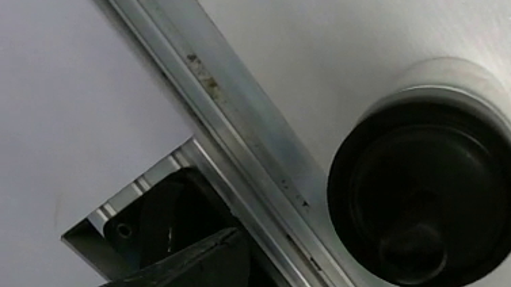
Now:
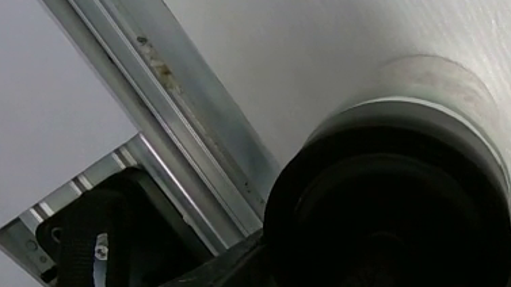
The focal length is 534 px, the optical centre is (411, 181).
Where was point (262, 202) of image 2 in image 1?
[299, 195]
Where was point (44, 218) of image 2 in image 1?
[108, 217]
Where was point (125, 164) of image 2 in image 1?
[180, 165]
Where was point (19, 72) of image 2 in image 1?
[88, 90]
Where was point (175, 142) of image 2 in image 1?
[221, 145]
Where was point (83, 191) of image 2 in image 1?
[143, 192]
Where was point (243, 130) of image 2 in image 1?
[281, 131]
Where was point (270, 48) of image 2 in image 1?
[304, 57]
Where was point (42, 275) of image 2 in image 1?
[104, 272]
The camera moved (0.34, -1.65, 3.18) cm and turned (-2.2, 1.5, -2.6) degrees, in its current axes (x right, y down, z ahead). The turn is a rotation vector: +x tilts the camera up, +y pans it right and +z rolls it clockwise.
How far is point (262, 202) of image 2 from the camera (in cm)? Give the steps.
Match in image 1: (299, 195)
Lens distortion: small
Without the rotation = (299, 195) rotated by (2.2, -1.5, 2.6) degrees = (284, 169)
Disparity in y = 169 − 202 = -33 px
Pixels from centre = 169 − 181 = -12 px
Depth = (focal length × move down − pixels from centre × move ahead) ÷ disparity = (534 × (-1.65) − (-12) × 3.18) ÷ (-33) = (-881.1 − (-38.16)) ÷ (-33) = -842.94 ÷ (-33) = 25.5 cm
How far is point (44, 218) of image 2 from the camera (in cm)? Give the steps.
Match in image 1: (108, 217)
Lens distortion: too large to triangulate
Depth ≈ 26.7 cm
